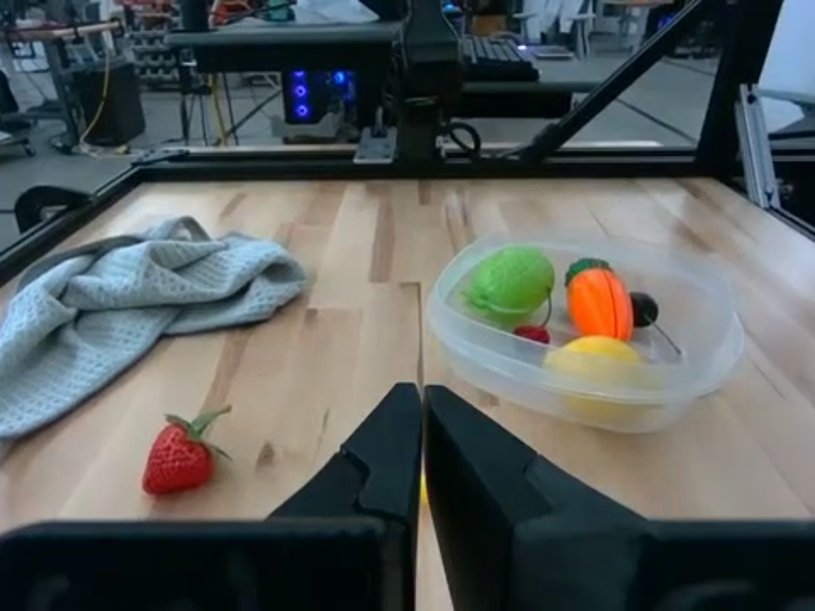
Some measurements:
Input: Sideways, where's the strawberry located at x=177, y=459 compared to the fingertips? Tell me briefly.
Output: 10.4 centimetres left, more or less.
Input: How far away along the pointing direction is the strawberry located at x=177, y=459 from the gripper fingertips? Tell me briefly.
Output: Approximately 13.0 centimetres.
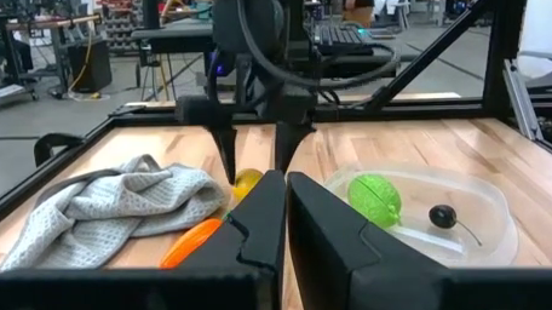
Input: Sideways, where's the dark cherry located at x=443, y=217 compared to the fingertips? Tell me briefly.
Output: 18.5 centimetres right, more or less.
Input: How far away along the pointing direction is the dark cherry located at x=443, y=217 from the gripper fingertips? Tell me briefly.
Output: Approximately 24.0 centimetres.
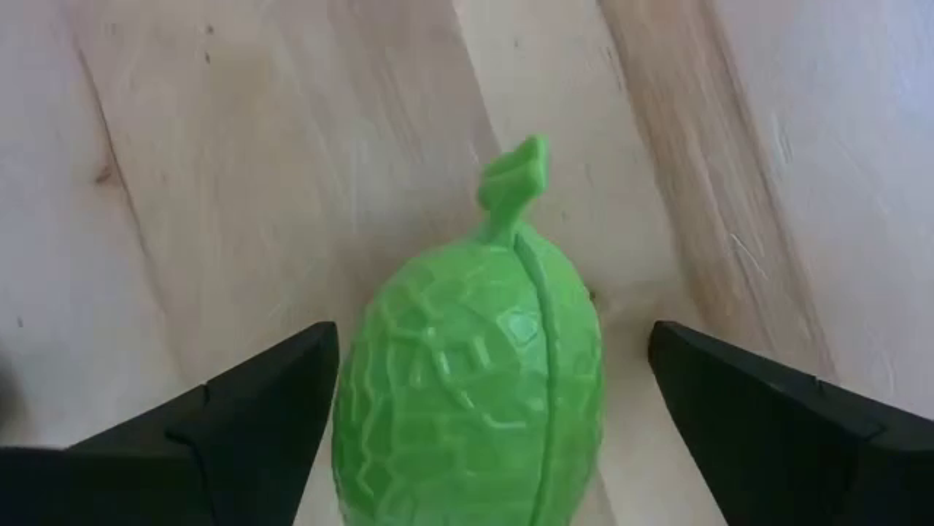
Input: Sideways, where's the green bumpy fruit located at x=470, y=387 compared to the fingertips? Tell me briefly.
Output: 0.9 centimetres left, more or less.
